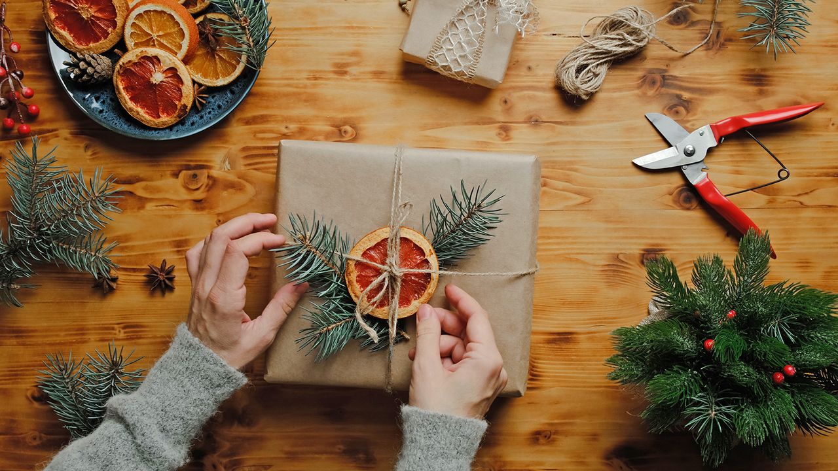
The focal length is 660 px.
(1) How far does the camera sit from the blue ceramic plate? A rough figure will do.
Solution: Approximately 690 mm.
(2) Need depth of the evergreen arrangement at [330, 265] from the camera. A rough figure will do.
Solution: I'd say 611 mm.
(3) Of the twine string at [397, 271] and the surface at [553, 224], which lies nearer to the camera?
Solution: Should be the twine string at [397, 271].
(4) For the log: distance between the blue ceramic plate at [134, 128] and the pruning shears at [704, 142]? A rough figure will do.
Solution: It's about 601 mm.
